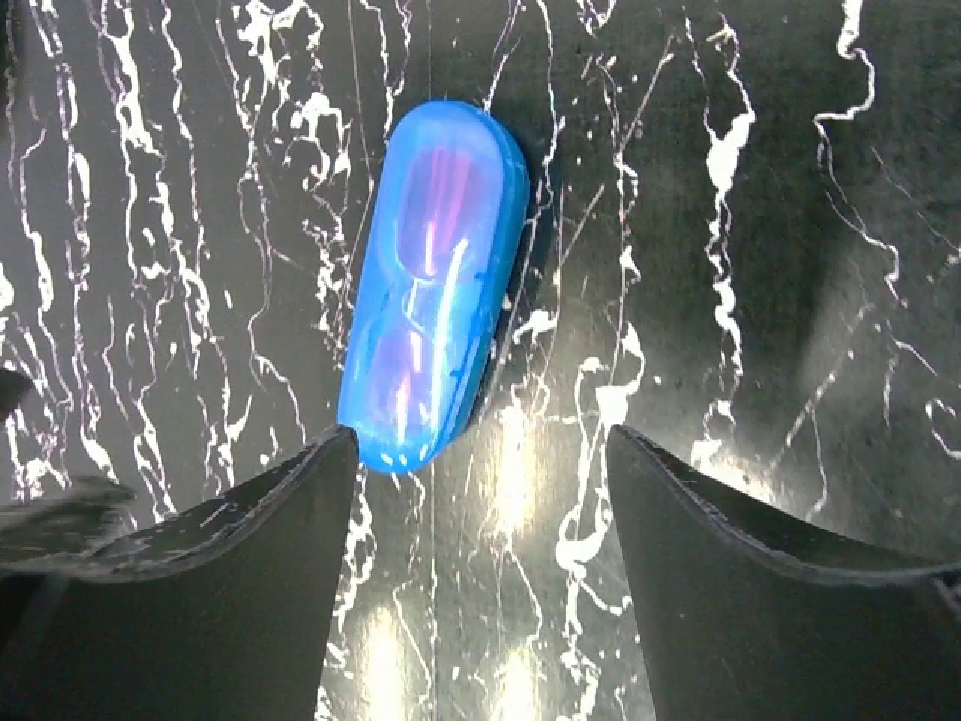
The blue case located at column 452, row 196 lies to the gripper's left.
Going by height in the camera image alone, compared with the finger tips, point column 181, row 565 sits lower.
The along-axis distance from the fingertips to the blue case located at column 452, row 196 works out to 0.116 m.
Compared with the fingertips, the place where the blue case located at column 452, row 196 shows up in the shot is higher.
